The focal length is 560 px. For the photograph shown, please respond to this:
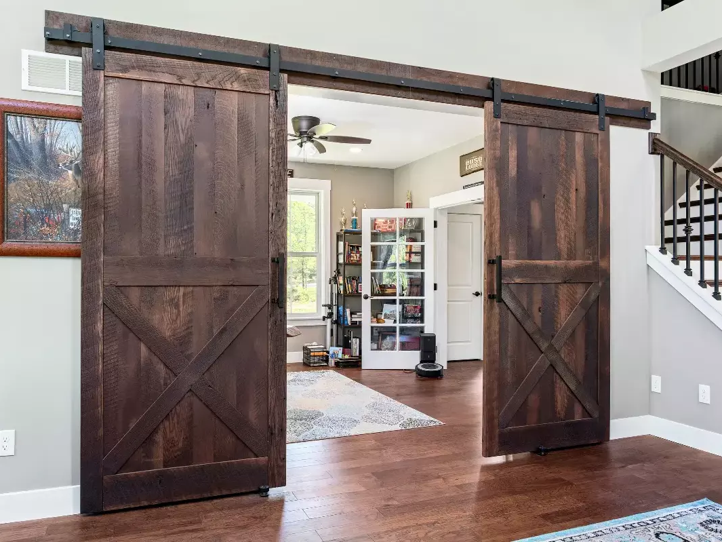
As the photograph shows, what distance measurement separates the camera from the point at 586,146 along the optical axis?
3.83m

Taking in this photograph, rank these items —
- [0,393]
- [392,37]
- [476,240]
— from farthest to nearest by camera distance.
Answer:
[476,240]
[392,37]
[0,393]

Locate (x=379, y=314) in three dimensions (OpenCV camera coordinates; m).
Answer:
(0.24, 0.58, 7.51)

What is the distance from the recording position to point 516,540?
2.46 m

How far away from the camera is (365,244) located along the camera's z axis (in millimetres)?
7508

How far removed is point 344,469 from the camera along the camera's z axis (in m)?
3.41

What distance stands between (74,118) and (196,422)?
1.62m

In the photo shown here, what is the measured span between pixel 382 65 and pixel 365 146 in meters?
3.88

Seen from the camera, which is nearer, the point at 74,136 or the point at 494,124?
the point at 74,136

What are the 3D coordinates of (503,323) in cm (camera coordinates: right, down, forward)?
(89, 33, 354)

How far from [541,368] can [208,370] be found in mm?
2104

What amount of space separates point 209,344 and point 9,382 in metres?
0.92

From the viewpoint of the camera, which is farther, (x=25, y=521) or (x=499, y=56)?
(x=499, y=56)

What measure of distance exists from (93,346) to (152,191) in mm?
795

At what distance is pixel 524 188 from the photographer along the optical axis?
11.9 feet

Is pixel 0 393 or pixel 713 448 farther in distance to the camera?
pixel 713 448

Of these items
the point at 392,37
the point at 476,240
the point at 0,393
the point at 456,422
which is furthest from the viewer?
the point at 476,240

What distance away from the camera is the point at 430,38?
3498mm

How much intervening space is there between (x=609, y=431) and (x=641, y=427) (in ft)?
1.12

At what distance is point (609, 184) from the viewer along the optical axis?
3.92 m

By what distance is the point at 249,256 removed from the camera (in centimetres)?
297

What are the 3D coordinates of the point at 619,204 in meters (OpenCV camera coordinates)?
(1.86, -0.48, 4.05)

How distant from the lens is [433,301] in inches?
290
